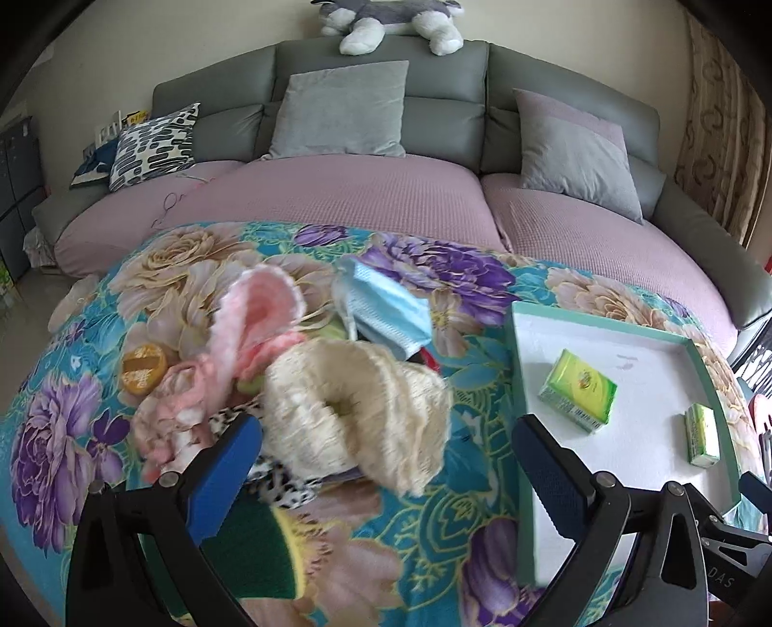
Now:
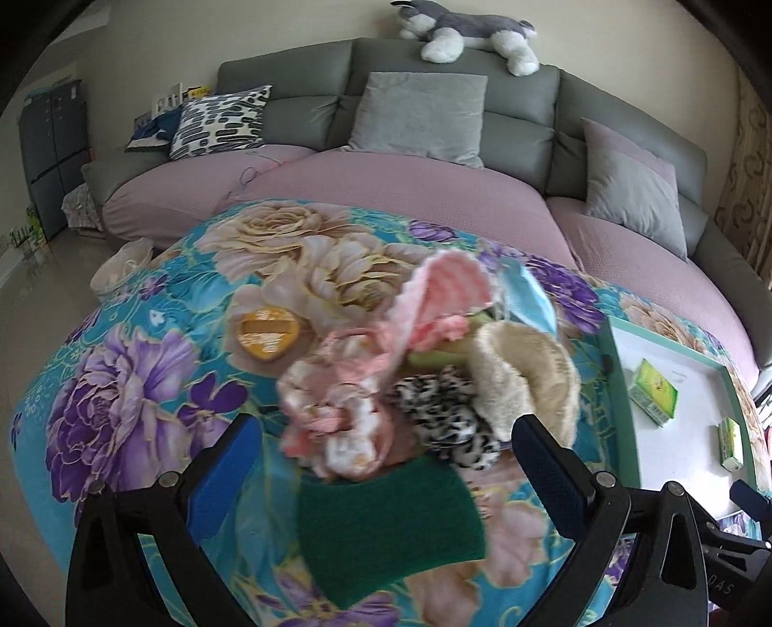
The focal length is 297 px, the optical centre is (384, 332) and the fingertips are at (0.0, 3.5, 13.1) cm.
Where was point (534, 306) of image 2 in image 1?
[391, 308]
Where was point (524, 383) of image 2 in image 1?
[327, 413]
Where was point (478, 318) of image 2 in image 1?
[323, 331]
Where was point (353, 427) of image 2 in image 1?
[175, 459]
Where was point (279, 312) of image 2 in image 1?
[151, 348]
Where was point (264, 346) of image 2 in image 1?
[137, 382]
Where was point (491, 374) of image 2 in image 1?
[275, 408]
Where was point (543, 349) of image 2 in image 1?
[369, 366]
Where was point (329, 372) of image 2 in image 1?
[160, 407]
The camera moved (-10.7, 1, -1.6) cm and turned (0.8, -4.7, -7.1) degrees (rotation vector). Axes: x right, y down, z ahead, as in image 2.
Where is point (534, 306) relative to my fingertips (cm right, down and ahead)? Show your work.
Same point in image 1: (391, 308)
Lens distortion: too large to triangulate
Depth by eye ≈ 23.4 cm
Right of the camera ≈ 13.0 cm
Down from the camera ≈ -2.2 cm
From the fingertips = (right, down, depth) - fingertips = (13.0, -2.2, 23.4) - (0.0, 3.5, 13.1) = (13.0, -5.7, 10.3) cm
Between the fingers? no
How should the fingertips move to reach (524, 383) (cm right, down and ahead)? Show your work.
Same point in image 1: (327, 413)
Lens distortion: too large to triangulate
Depth by eye ≈ 16.3 cm
Right of the camera ≈ 8.4 cm
Down from the camera ≈ 3.1 cm
From the fingertips = (right, down, depth) - fingertips = (8.4, 3.1, 16.3) - (0.0, 3.5, 13.1) = (8.4, -0.4, 3.2) cm
Between the fingers? no
